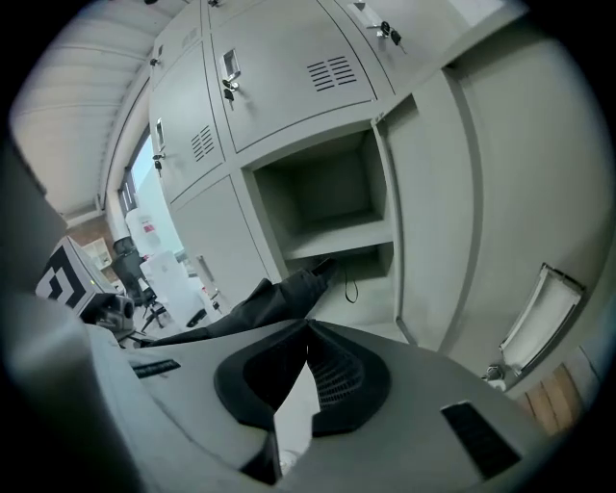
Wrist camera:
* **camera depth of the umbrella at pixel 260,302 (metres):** 0.140
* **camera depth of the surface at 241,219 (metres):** 0.283
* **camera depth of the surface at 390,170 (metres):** 0.187
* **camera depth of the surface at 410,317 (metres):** 0.237
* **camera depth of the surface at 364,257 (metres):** 0.632
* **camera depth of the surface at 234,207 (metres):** 0.276
